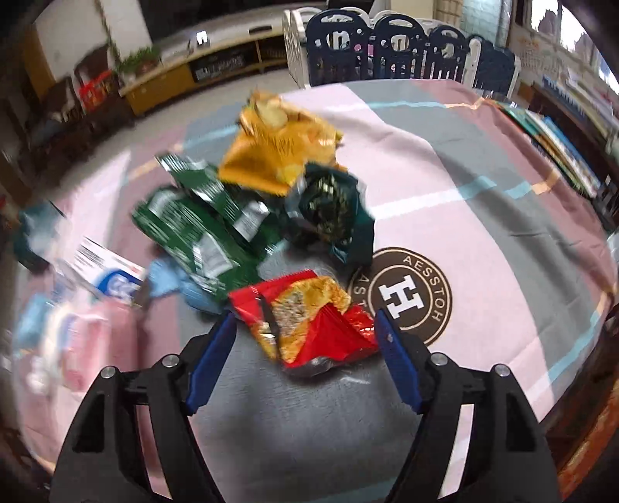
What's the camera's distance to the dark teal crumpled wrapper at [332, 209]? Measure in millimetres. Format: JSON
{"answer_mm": 143}
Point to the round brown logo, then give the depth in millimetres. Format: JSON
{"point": [409, 293], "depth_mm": 157}
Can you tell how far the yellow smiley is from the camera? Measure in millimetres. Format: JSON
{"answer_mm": null}
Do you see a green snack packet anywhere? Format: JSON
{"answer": true}
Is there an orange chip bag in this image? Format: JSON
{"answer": true}
